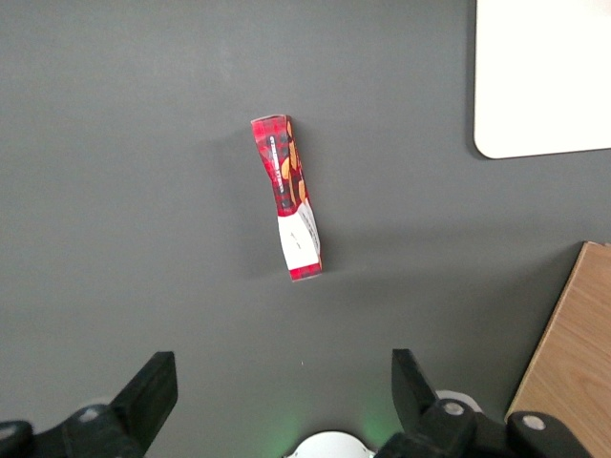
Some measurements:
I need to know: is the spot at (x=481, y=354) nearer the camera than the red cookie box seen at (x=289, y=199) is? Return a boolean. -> false
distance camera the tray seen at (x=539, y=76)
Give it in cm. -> Maybe 52.4cm.
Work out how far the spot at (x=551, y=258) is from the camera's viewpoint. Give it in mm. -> Estimated at 597mm.
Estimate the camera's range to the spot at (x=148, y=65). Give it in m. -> It's 0.514m away.
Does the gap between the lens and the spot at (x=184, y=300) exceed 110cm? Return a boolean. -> false
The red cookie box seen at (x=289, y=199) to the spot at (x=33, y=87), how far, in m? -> Approximately 0.398m.
